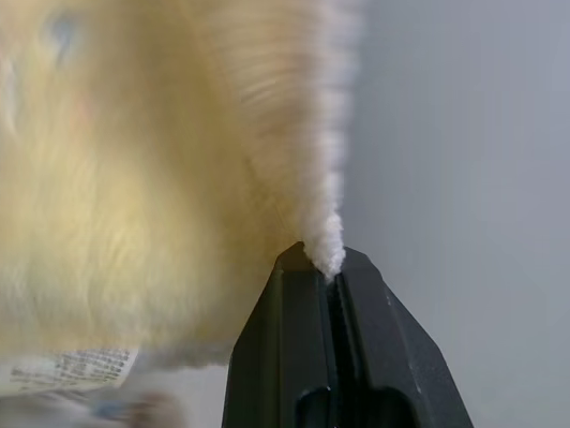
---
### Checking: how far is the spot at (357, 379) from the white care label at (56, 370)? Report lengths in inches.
3.2

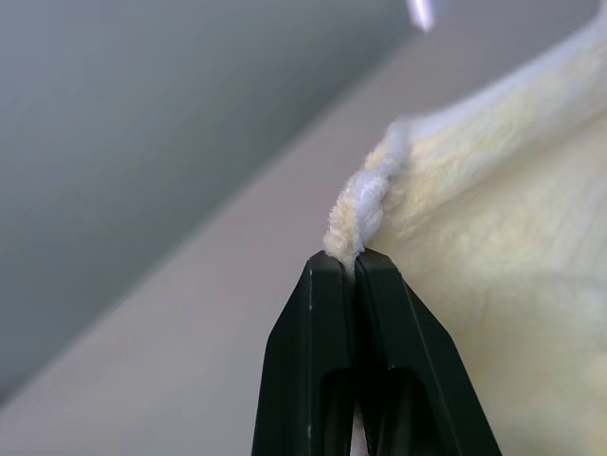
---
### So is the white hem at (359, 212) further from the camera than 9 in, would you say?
no

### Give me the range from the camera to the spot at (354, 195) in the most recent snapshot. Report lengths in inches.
3.7

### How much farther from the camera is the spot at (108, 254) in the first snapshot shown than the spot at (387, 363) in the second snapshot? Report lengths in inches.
1.5

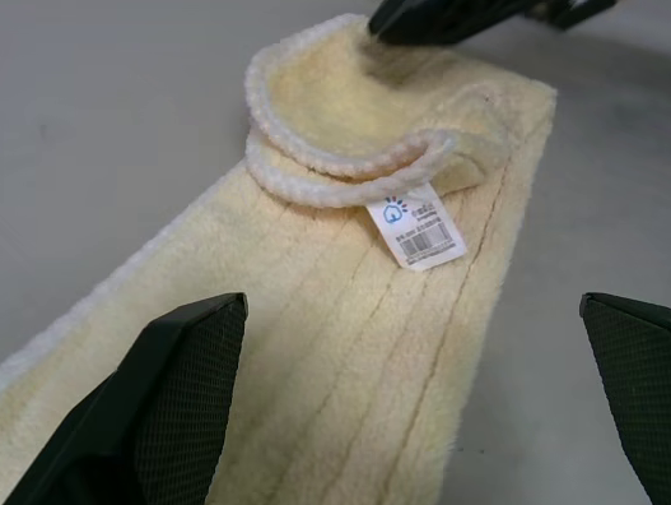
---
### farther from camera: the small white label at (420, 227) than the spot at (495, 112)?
no

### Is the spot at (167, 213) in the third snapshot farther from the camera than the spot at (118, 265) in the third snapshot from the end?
yes

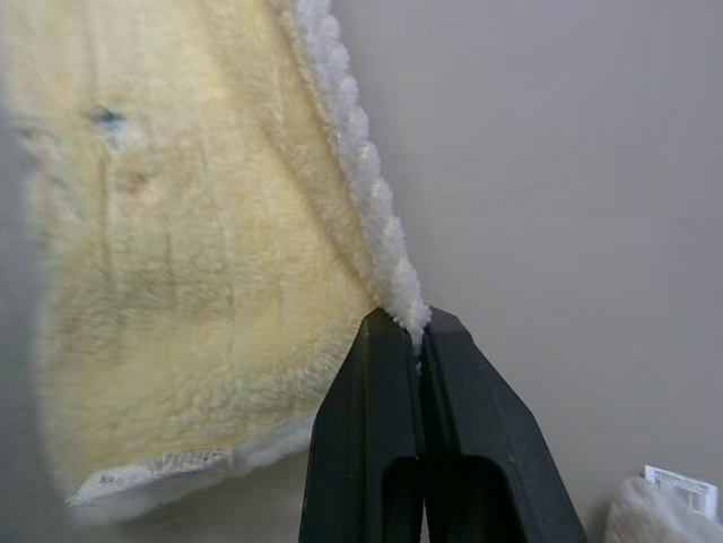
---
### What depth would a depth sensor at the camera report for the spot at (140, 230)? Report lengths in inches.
3.8

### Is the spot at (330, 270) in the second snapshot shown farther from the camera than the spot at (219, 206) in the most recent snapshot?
no

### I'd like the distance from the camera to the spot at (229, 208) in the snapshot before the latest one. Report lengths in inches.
7.3

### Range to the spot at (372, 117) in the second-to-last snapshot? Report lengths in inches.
8.6

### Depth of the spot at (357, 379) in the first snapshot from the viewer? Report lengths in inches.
2.5

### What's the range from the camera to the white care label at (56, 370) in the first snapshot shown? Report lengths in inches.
4.1

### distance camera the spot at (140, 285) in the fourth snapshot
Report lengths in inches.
3.8

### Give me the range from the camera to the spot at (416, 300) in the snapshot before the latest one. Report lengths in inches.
6.6

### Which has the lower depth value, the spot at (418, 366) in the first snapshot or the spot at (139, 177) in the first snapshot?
spot at (418, 366) in the first snapshot

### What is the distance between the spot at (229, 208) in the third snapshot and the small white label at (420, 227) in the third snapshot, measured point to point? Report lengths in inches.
2.7

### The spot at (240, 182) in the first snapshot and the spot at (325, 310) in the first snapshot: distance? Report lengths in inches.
1.5

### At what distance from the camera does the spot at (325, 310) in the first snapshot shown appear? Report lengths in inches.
2.8

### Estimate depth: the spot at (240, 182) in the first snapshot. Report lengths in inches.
3.8

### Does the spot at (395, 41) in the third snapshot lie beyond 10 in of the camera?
no

